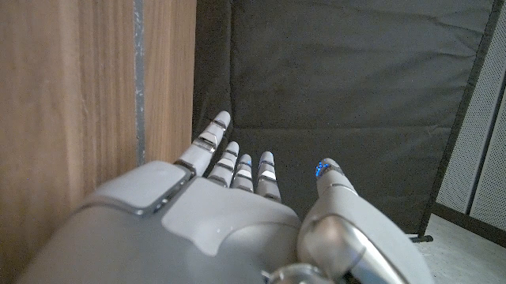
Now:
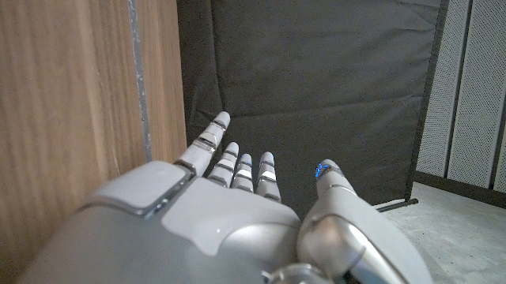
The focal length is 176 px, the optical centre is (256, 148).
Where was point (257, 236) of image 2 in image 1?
moved
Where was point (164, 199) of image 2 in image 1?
on the gripper
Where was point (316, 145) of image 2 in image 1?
hidden
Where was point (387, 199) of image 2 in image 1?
hidden
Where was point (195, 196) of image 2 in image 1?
on the gripper
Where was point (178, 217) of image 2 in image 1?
on the gripper
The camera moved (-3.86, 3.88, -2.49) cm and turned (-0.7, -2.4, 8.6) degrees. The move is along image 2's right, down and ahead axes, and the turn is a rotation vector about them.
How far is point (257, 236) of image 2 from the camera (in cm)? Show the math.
In image 1: it moved, so can't triangulate
Depth ~ 5.7 cm
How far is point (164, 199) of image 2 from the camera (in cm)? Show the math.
In image 1: it moves with the camera, so can't triangulate
Depth ~ 5.8 cm
